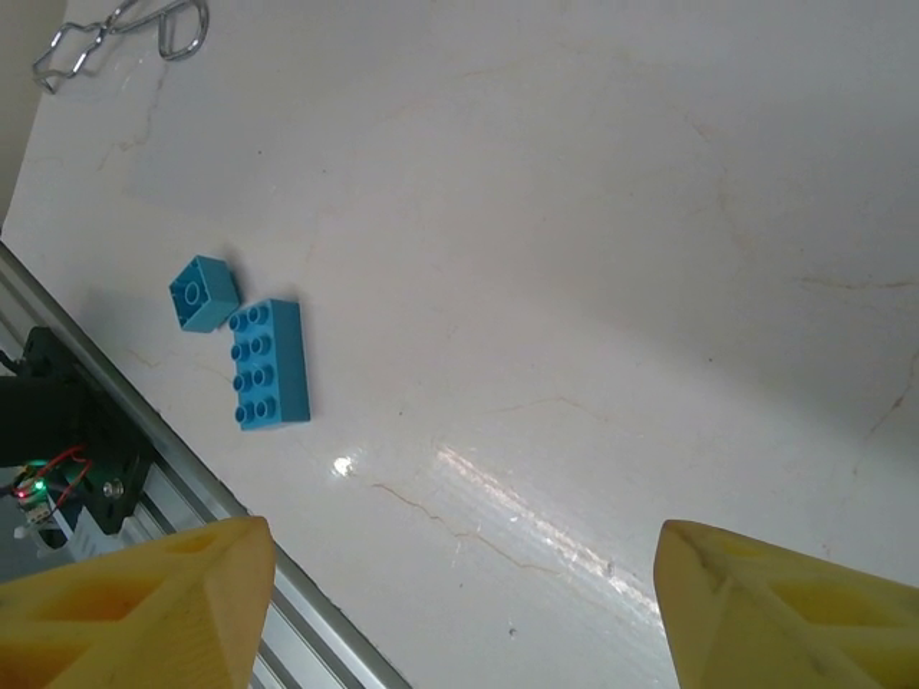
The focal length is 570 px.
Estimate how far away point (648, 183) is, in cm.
20.6
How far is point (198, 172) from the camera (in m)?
0.363
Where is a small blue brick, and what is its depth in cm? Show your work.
Position in the image: (269, 358)
Edges: (263, 302), (273, 425)
Size in pixels = sqrt((273 - 263)**2 + (425 - 302)**2) = 123 px
Physical size ~ 6.2 cm
Distance = focal length * physical size / size in pixels = 570 * 6.2 / 123 = 28.7 cm
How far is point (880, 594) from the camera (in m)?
0.068
